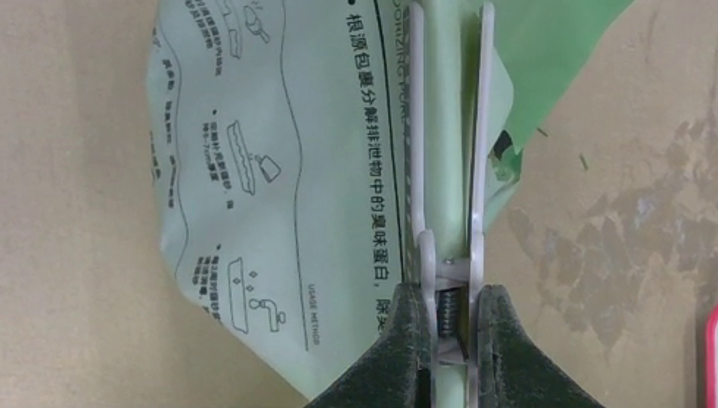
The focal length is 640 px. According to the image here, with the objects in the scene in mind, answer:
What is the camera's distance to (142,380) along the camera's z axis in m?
0.323

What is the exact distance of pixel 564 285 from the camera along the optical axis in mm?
376

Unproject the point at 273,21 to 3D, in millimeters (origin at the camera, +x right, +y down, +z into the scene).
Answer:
(-25, -56, 204)

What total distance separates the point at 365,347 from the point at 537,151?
0.211m

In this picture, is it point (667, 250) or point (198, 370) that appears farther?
point (667, 250)

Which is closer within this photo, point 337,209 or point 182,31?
point 337,209

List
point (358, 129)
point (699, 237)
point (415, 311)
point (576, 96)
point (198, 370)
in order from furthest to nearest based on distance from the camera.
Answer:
point (699, 237) → point (576, 96) → point (198, 370) → point (358, 129) → point (415, 311)

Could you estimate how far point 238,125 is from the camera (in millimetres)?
214

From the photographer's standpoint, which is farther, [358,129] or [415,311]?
[358,129]

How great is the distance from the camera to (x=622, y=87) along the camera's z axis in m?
0.381

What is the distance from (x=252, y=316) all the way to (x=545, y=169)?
0.222 m

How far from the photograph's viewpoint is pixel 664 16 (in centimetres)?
38.7

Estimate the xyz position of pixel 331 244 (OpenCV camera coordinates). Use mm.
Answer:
(-8, 13, 201)

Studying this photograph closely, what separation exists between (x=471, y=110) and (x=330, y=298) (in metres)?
0.081

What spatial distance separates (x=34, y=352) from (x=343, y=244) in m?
0.189

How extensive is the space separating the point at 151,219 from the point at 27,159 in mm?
57

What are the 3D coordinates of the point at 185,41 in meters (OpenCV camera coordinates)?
(-0.056, -0.053, 0.225)

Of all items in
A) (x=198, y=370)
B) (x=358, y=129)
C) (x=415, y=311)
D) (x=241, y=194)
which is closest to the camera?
(x=415, y=311)

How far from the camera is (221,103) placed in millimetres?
217

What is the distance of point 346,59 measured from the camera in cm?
19.1

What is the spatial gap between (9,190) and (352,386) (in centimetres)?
27.0

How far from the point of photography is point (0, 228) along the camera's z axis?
308mm

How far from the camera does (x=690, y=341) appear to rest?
401 mm
